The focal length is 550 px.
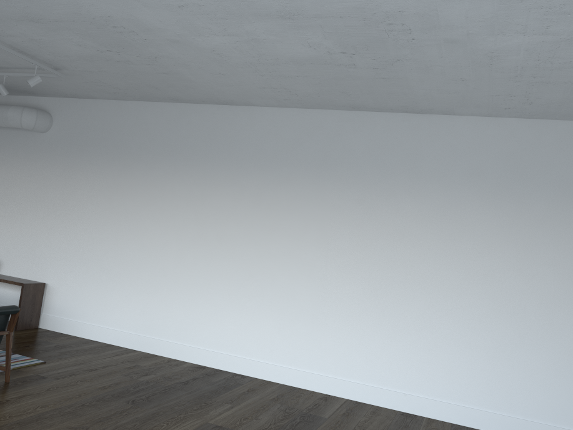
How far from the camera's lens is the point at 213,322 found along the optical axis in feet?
22.1

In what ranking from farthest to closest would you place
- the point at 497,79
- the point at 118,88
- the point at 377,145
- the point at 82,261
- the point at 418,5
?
the point at 82,261 → the point at 118,88 → the point at 377,145 → the point at 497,79 → the point at 418,5

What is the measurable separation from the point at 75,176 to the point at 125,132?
96 cm

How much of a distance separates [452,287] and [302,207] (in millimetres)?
1893

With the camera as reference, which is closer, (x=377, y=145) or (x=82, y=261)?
(x=377, y=145)

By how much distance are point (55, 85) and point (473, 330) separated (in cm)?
588

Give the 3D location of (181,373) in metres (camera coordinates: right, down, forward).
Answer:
(-1.18, 1.77, 6.20)

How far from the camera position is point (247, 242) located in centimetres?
669

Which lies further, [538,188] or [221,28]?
[538,188]

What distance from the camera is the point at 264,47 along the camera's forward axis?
4.73 meters

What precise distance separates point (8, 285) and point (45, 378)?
3.07 meters

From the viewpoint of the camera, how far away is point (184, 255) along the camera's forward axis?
695cm

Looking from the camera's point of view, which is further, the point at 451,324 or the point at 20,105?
the point at 20,105

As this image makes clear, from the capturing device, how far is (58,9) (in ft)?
14.7

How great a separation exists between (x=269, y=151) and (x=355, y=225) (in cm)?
140

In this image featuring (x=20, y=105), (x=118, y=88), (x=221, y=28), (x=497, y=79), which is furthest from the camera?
(x=20, y=105)

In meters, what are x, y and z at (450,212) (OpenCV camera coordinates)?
(1.76, -0.03, 5.95)

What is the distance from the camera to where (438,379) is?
5.82 meters

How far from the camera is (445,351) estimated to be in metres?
5.83

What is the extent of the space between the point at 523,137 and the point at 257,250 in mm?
3194

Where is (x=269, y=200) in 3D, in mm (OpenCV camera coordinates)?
(-203, -176, 6647)

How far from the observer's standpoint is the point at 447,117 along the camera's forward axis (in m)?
6.06

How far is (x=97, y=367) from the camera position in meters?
5.94
